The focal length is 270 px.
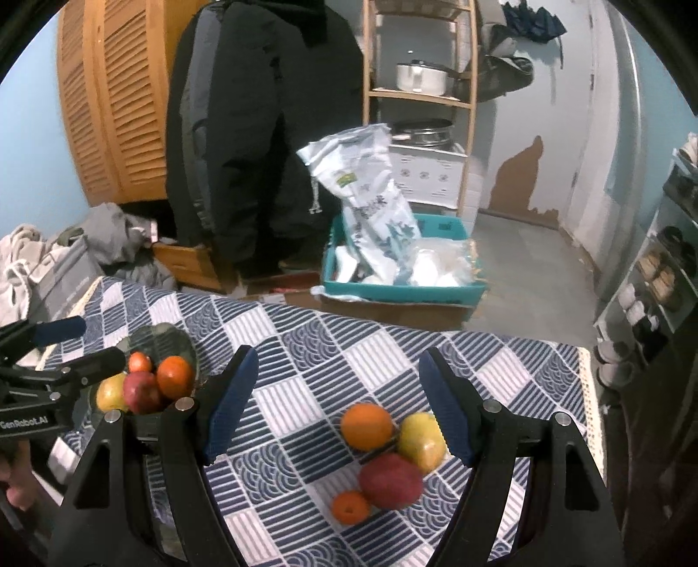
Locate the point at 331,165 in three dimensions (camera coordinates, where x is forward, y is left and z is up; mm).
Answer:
(494, 11, 229)

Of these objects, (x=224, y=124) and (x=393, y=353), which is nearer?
(x=393, y=353)

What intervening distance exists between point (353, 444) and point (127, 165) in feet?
3.42

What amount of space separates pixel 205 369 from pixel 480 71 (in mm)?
955

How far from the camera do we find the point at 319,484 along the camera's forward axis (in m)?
0.26

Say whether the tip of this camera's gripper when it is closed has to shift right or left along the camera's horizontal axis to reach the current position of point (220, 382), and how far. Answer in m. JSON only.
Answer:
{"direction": "left", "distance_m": 0.043}

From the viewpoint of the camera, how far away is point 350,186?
513 millimetres

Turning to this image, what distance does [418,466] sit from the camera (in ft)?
0.78

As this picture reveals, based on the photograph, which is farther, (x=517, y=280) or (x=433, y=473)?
(x=517, y=280)

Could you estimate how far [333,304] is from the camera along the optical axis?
576 mm

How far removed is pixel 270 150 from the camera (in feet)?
1.76

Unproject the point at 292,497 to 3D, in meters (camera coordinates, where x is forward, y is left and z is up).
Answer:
(0.245, 0.055, -0.260)

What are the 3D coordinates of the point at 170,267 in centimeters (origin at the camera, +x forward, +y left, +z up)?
(95.4, 68.4, 6.2)

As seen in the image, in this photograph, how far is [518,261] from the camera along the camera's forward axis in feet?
3.76

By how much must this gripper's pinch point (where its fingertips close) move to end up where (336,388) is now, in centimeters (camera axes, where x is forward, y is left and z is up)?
(23.2, 0.2, -11.4)

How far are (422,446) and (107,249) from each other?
3.377 feet

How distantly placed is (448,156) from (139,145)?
3.062 ft

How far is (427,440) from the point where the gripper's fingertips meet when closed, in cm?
21.3

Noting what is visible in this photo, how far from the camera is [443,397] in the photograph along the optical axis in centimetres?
8.4

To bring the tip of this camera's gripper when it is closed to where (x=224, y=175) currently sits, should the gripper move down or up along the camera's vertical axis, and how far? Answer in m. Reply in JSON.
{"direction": "up", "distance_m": 0.264}

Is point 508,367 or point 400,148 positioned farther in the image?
point 400,148

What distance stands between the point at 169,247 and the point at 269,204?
0.54m

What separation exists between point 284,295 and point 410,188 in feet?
1.56

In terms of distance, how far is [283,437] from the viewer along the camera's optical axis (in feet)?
1.00

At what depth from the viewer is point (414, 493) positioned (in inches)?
8.22

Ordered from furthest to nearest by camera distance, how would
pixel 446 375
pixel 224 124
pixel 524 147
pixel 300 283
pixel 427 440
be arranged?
pixel 524 147, pixel 300 283, pixel 224 124, pixel 427 440, pixel 446 375

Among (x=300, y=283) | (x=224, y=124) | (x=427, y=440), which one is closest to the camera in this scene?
(x=427, y=440)
